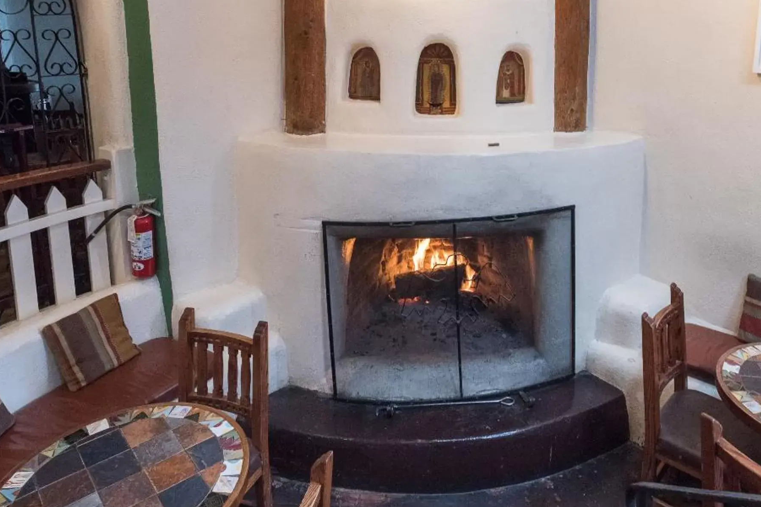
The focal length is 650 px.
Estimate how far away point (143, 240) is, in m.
3.254
